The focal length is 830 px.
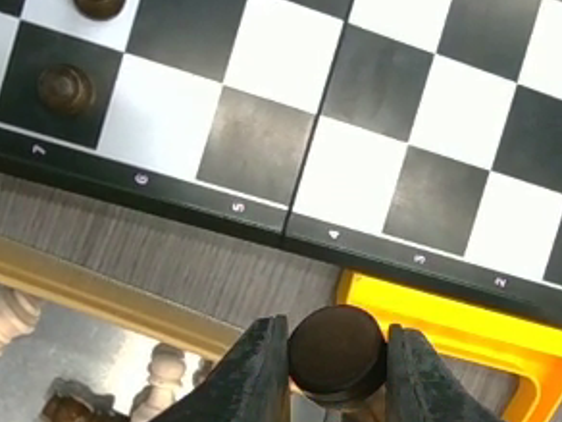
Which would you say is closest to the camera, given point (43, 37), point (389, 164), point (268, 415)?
point (268, 415)

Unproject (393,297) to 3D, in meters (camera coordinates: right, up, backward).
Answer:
(0.039, -0.030, -0.286)

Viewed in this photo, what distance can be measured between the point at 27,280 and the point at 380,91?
0.415 feet

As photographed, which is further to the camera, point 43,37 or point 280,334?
point 43,37

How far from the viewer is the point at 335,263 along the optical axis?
282mm

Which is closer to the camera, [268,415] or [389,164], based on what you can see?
[268,415]

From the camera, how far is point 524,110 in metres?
0.286

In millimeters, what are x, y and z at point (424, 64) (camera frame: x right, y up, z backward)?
(49, 49, -279)

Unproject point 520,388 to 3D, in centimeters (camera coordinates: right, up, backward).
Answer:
(9.1, -6.7, -30.6)

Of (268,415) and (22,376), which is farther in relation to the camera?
(22,376)

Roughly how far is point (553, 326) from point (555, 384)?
22 millimetres

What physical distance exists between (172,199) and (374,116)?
2.83 inches

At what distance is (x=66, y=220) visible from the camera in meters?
0.281

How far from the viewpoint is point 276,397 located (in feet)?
0.367

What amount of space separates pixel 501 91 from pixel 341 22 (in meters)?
0.061

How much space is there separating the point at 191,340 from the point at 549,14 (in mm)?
165

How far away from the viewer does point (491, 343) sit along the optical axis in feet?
0.963

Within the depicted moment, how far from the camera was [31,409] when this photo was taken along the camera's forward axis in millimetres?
280

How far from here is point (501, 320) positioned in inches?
11.54

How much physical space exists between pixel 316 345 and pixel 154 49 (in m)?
0.149

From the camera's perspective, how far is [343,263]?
0.924 ft

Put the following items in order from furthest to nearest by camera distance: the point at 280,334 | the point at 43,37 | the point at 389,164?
the point at 389,164, the point at 43,37, the point at 280,334

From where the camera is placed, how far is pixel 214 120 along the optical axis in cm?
27.0
